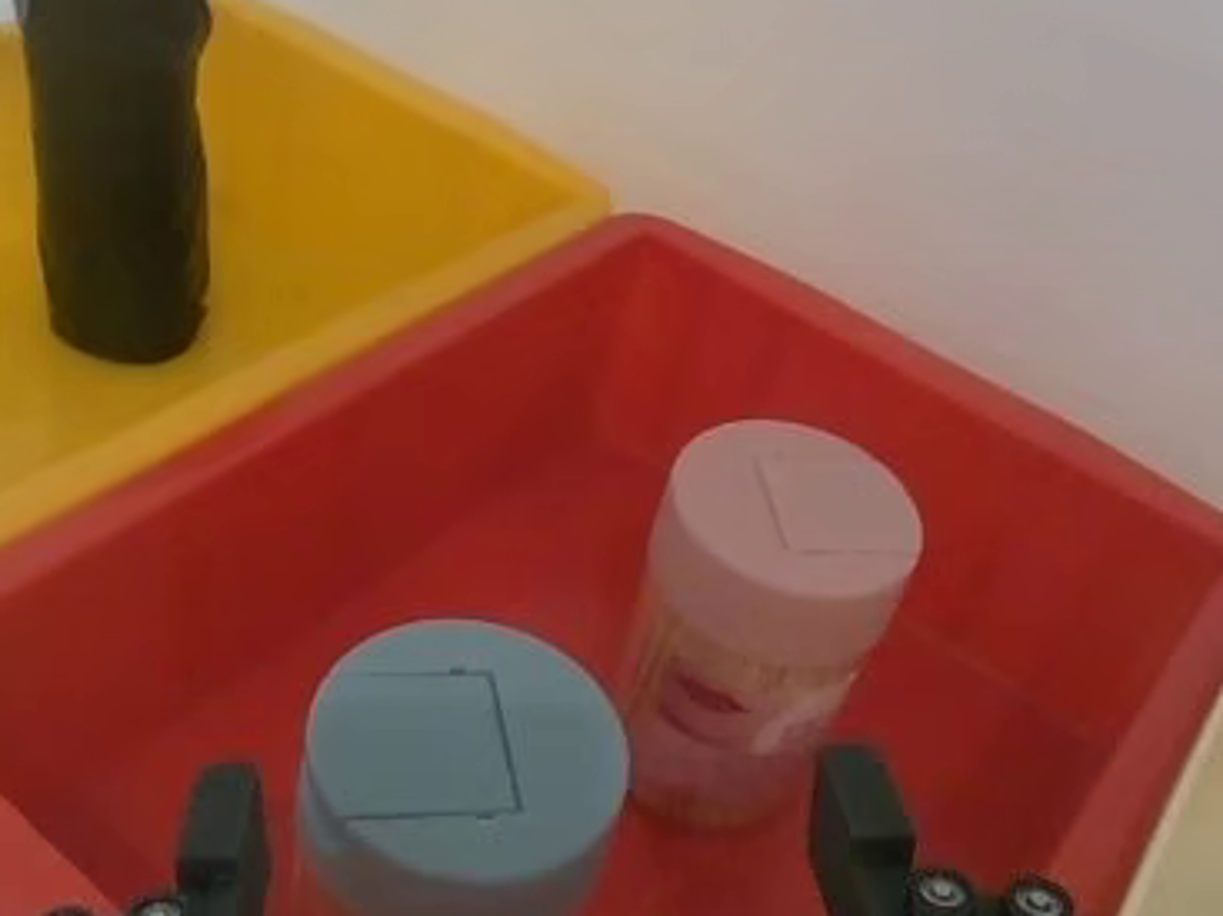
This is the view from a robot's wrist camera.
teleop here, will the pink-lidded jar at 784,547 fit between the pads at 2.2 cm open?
no
